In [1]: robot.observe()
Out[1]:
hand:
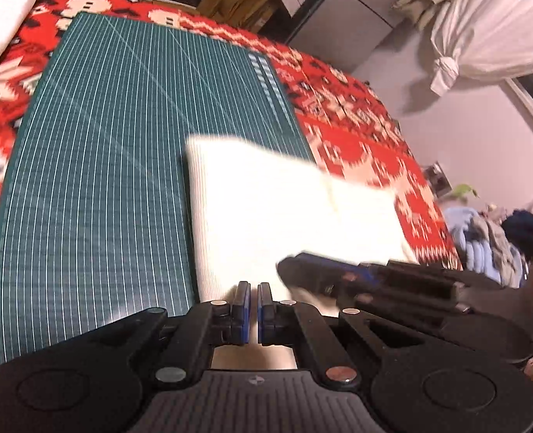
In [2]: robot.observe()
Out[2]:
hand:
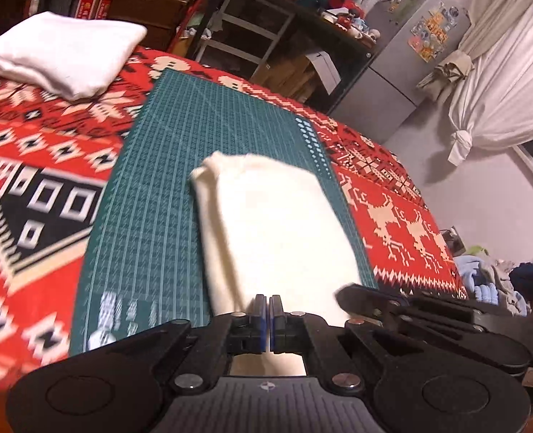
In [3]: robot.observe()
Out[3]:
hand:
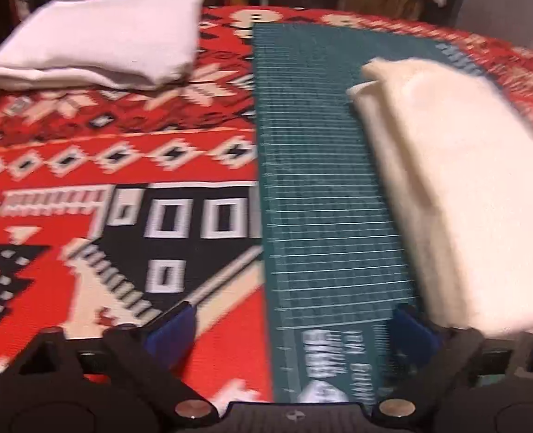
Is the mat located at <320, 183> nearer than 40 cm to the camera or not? Yes
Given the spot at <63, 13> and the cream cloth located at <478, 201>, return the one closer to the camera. The cream cloth located at <478, 201>
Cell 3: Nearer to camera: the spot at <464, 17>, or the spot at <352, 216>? The spot at <352, 216>
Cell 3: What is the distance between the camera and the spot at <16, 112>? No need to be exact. 29 cm
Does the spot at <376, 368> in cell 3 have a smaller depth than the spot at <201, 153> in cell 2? Yes
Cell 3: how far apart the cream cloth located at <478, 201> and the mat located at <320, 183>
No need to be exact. 10 cm
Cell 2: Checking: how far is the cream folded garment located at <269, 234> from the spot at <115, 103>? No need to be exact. 27 cm
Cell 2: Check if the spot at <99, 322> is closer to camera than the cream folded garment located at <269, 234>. Yes
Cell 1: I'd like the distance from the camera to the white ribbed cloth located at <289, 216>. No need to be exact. 23 cm
